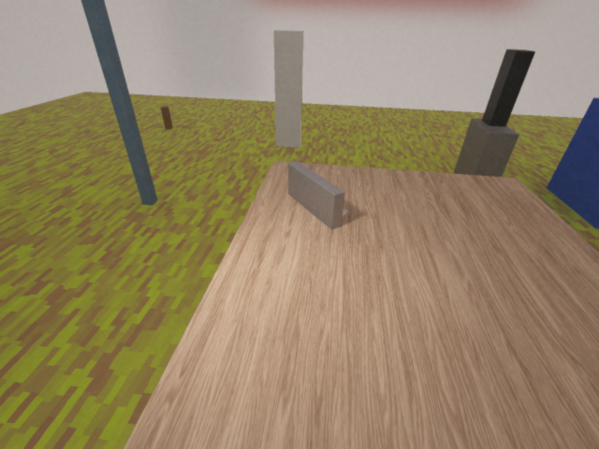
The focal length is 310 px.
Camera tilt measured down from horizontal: 34 degrees
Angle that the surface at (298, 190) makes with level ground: 90 degrees
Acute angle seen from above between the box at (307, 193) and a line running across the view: 58 degrees
